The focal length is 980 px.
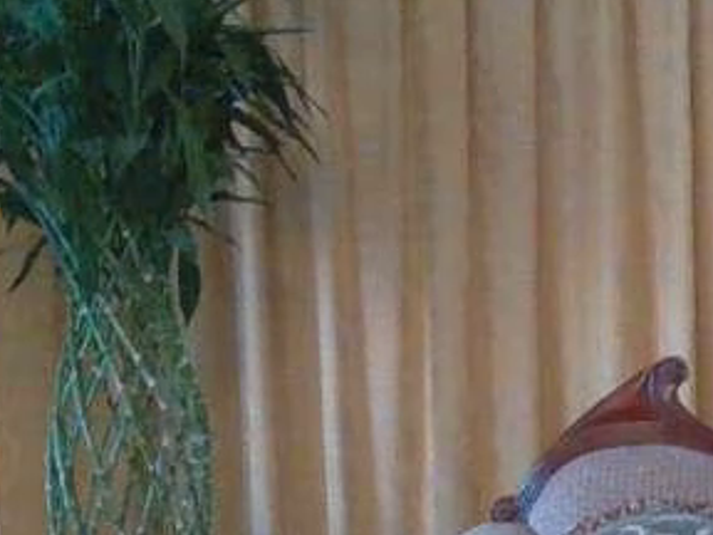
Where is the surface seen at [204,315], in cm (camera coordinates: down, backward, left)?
(12.7, -255.7, 37.4)

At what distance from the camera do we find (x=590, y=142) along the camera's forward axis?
2320 mm

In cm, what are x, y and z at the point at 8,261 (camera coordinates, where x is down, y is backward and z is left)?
(-0.6, -266.8, 86.8)

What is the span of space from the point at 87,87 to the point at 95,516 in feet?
2.602

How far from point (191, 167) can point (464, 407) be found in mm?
964

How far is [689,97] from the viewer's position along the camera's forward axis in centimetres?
224.9

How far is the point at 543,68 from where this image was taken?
2368 mm

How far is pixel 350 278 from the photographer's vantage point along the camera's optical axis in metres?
2.482

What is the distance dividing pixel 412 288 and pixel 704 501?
104.5 cm

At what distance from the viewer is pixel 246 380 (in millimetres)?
2530

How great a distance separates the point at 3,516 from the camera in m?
2.704

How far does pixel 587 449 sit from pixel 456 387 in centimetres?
66.8

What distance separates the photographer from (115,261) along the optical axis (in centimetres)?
189.4

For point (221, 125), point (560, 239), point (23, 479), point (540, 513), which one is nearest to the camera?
point (540, 513)

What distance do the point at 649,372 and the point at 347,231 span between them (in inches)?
38.35

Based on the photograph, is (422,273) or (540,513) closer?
(540,513)

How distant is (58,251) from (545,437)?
1149 millimetres

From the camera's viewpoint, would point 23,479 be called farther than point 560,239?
Yes

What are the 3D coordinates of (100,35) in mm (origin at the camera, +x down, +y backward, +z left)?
(-395, -1843, 433)

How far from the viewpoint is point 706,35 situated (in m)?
2.248

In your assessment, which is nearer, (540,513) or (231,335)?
(540,513)

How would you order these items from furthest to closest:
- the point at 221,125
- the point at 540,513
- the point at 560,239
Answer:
the point at 560,239
the point at 221,125
the point at 540,513

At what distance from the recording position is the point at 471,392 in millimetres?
2388
